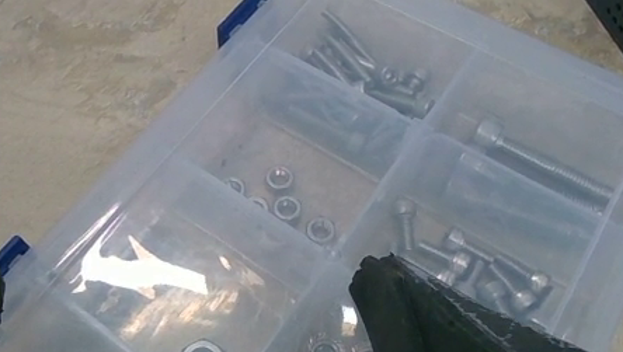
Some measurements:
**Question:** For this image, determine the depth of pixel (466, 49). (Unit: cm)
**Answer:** roughly 20cm

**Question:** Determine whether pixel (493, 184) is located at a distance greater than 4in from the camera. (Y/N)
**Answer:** Y

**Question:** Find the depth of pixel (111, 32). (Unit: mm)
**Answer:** roughly 249mm

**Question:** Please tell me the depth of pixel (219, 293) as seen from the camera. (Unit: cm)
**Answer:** roughly 19cm

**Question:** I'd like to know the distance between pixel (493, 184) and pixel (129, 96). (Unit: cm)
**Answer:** roughly 14cm

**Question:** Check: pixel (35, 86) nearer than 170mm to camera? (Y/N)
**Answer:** N

